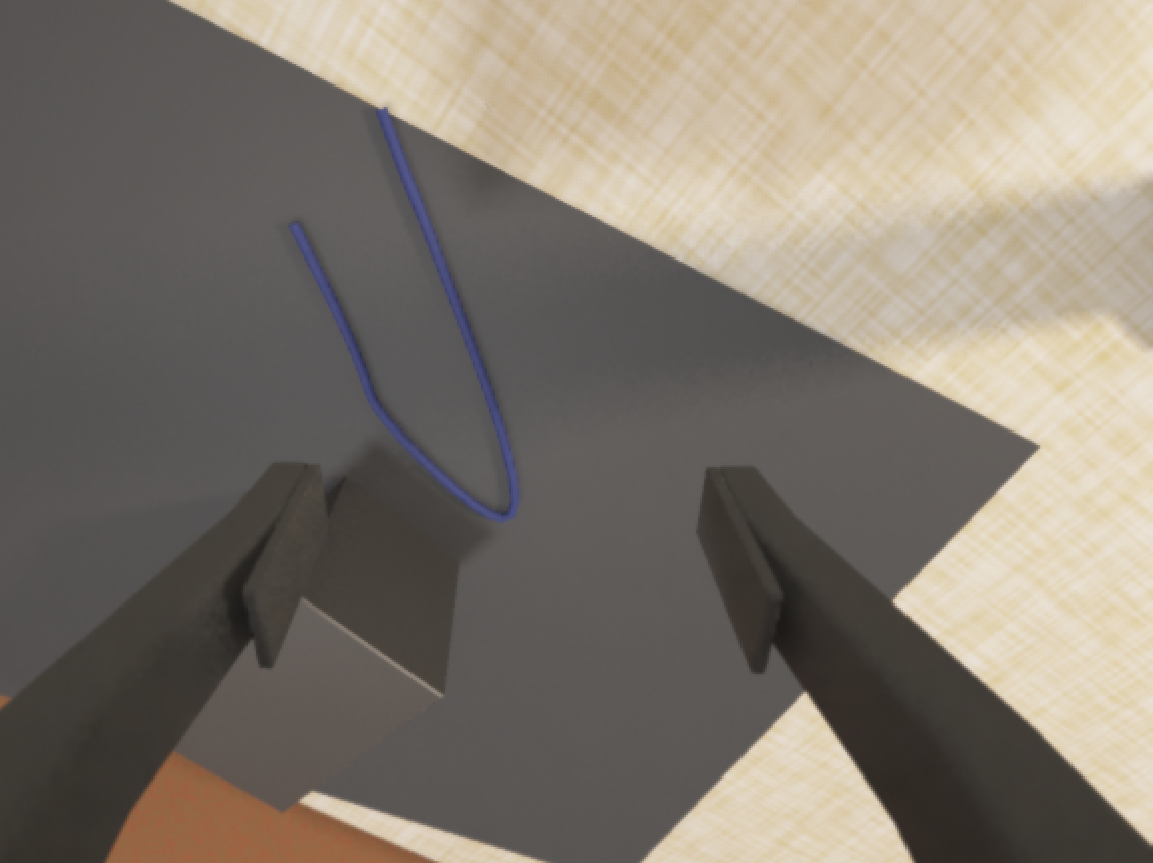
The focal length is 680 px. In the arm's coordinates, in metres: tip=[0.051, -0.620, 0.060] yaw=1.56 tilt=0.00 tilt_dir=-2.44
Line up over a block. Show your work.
Block: at (337, 658)
Going straight down, the gripper lands at: (514, 299)
Gap right in the image ≈ -0.056 m
Gap up in the image ≈ -0.099 m
Image right, in the arm's axes = (cos(yaw), sin(yaw)) = (cos(1.56), sin(1.56)) = (0.011, 1.000)
Image up, in the arm's axes = (-sin(yaw), cos(yaw)) = (-1.000, 0.011)
Move = gap right × image right + gap up × image up = -0.056 × (0.011, 1.000) + (-0.099) × (-1.000, 0.011) = (0.098, -0.057) m
Goal = tip + move = (0.051, -0.620) + (0.098, -0.057) = (0.149, -0.677) m
Distance to move = √(0.098² + (-0.057)²) = 0.113 m
Lined up before the move (within 0.02 m)? 0.113 ≥ 0.02, so no
